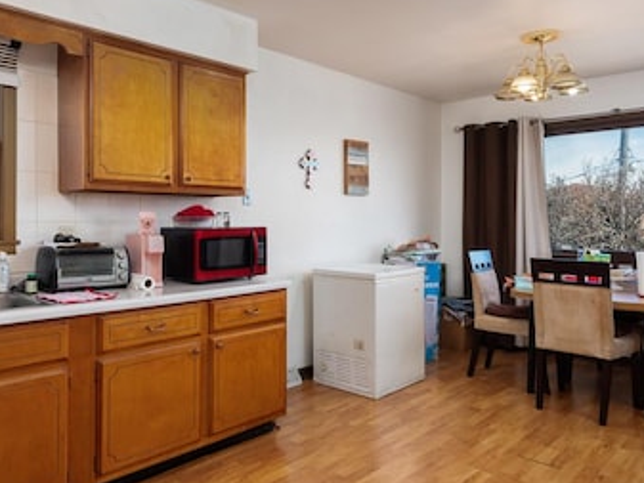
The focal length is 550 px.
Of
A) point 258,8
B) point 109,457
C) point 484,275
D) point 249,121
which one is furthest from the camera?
point 484,275

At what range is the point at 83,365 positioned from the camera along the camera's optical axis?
7.31 ft

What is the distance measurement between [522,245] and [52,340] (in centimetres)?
432

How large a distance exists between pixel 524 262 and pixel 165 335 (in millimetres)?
3776

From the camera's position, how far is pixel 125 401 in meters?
2.37

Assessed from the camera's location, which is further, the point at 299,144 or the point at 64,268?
the point at 299,144

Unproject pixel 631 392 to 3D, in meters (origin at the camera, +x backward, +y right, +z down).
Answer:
(-4.22, 2.11, 1.05)

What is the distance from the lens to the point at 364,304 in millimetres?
3923

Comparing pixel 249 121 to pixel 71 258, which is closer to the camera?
pixel 71 258

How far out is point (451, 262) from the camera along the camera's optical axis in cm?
595

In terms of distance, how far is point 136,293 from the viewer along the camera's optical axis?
259cm

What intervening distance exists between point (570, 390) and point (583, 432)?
864 millimetres

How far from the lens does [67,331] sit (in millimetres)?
2163

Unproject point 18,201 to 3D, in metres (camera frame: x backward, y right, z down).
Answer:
(-2.55, -1.51, -0.20)

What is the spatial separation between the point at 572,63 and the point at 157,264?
3606 mm

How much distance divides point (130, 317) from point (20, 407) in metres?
0.58

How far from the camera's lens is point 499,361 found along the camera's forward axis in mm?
5081

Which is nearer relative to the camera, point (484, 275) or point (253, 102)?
point (253, 102)

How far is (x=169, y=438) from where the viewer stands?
2580mm

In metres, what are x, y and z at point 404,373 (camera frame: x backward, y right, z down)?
(-4.17, 0.57, 0.96)

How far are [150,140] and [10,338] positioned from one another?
126 centimetres

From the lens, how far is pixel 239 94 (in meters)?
3.30

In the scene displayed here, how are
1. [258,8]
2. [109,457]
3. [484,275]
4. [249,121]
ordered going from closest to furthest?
1. [109,457]
2. [258,8]
3. [249,121]
4. [484,275]
